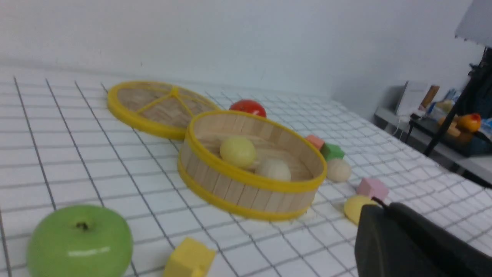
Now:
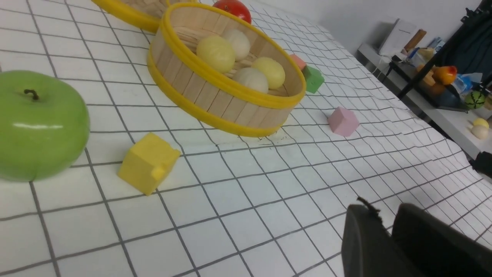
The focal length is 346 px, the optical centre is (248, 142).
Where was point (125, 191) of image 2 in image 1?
out of view
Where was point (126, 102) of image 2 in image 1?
[162, 208]
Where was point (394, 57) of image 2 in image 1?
[412, 115]
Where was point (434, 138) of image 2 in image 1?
[471, 190]
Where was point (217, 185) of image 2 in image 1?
[255, 276]
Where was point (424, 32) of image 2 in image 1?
[437, 87]
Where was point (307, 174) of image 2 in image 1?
[344, 251]
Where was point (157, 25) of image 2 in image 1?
[183, 135]
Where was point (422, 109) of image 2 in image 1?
[453, 161]
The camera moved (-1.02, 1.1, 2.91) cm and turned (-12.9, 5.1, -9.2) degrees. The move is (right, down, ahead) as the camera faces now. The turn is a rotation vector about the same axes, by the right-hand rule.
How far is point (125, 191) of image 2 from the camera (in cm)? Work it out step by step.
Same point in image 1: out of view, so can't triangulate
Estimated depth: about 29.9 cm
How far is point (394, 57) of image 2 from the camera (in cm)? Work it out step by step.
Same point in image 1: (412, 115)
Lens distortion: small
With the camera's turn undone = (412, 115) rotated by (12.9, -5.1, 9.2) degrees = (389, 61)
Parallax in x = 389 - 394 = -5 px, too small to triangulate
Estimated depth: about 161.5 cm
